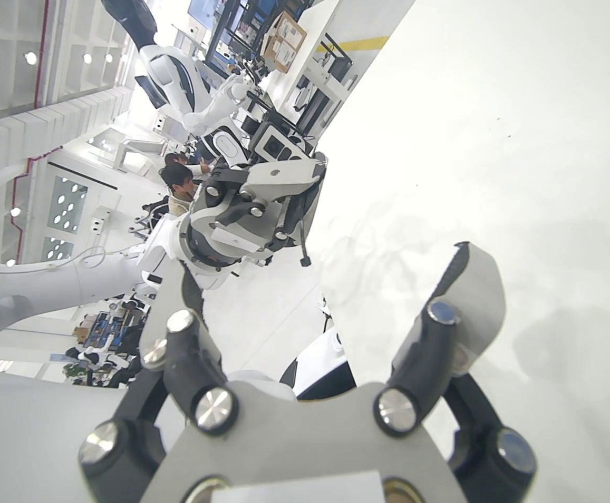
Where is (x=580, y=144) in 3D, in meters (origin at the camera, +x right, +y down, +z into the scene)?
(0.206, -0.080, 0.165)

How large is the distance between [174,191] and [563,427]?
208.5cm

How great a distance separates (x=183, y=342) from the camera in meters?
0.08

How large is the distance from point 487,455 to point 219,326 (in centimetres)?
300.8

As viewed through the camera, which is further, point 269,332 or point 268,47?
point 269,332

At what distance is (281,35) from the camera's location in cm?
126.3

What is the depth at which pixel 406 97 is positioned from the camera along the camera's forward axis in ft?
1.12

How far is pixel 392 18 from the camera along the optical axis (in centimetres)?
170.4

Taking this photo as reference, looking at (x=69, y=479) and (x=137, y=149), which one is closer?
(x=69, y=479)

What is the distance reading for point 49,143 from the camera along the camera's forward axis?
4109mm

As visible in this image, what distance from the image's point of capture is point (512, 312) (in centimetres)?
16.8

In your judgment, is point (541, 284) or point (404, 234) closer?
point (541, 284)

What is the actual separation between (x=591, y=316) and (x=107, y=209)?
6207 millimetres

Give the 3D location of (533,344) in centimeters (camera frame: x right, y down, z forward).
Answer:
(15.4, 6.3, 15.4)

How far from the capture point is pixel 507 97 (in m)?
0.22

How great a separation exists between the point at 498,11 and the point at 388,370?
0.42 meters

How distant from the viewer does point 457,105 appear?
0.26 m

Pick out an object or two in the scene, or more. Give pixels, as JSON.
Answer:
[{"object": "zip tie", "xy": [302, 244]}]
